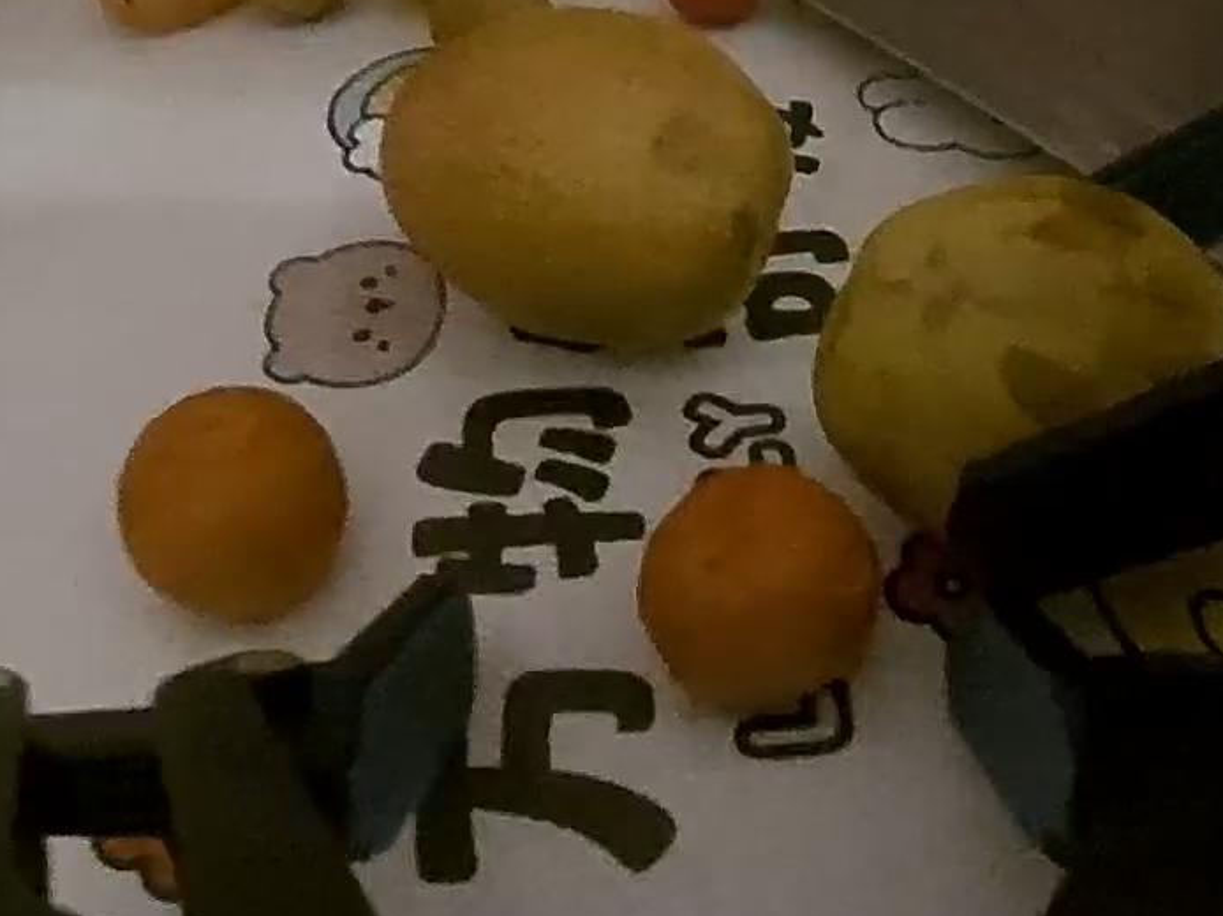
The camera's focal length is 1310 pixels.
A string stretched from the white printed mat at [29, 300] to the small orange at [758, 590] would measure 155 mm.
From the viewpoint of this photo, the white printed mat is 222 mm away.
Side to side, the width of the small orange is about 29 mm.
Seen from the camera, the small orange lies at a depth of 149 mm.
